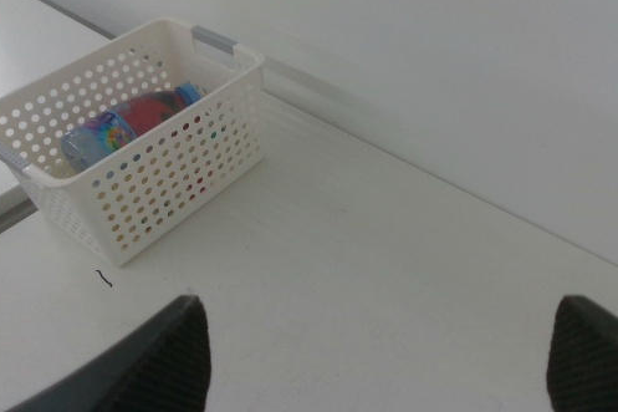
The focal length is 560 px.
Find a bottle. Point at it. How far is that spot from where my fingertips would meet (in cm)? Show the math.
Where the fingertips would meet: pixel (381, 337), depth ≈ 11.9 cm
Bottle: pixel (113, 130), depth ≈ 61.1 cm
Ahead = object depth − fingertip depth = 61.1 − 11.9 = 49.2 cm
Right of the fingertips ≈ -26.2 cm
Down from the fingertips ≈ -9.4 cm
Straight-line distance = √(ahead² + right² + down²) = √(49.2² + (-26.2)² + (-9.4)²) = 56.5 cm
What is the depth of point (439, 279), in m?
0.599
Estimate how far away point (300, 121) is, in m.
0.785
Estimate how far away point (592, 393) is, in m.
0.099
